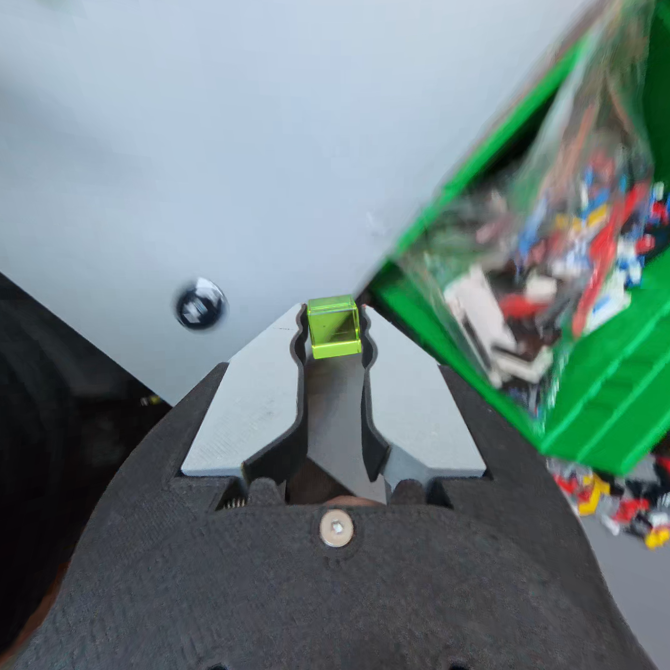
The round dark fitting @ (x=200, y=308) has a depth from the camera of 191 mm.
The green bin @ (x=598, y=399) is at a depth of 228 mm.
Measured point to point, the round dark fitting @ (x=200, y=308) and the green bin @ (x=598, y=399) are 315 mm apart.
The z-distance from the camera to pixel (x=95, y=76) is 186 mm.
